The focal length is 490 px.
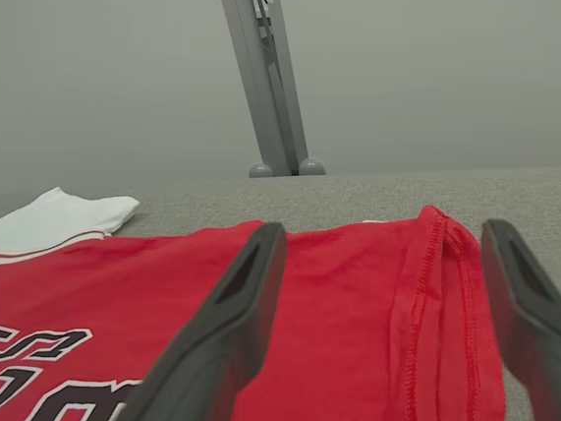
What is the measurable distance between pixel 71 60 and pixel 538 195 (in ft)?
2.204

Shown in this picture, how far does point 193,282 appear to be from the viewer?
0.304 metres

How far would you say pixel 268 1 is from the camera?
0.635 m

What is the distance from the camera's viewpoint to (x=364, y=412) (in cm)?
20.8

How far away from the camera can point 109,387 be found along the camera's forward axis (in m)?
0.250

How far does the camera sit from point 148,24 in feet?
2.260

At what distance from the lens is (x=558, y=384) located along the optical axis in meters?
0.063

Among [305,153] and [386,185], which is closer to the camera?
[386,185]

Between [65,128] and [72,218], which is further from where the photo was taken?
[65,128]

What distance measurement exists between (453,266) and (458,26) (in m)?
0.423

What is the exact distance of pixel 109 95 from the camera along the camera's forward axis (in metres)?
0.769

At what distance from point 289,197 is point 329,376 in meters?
0.198

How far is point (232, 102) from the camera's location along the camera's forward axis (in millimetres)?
719

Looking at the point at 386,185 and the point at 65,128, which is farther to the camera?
the point at 65,128

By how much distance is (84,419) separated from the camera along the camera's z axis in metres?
0.238

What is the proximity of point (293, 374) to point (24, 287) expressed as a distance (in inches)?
7.71

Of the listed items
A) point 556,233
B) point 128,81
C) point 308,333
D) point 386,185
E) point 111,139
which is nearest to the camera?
point 308,333

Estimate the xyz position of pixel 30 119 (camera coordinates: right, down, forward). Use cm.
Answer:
(-38.2, -14.2, 83.3)

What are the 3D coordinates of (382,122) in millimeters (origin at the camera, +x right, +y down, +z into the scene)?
(144, -125, 679)

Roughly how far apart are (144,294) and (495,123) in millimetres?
517

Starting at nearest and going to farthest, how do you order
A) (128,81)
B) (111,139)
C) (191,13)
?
(191,13) < (128,81) < (111,139)

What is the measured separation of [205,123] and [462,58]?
38.1cm

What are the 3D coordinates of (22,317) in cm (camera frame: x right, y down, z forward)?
(-14.6, 6.1, 31.2)
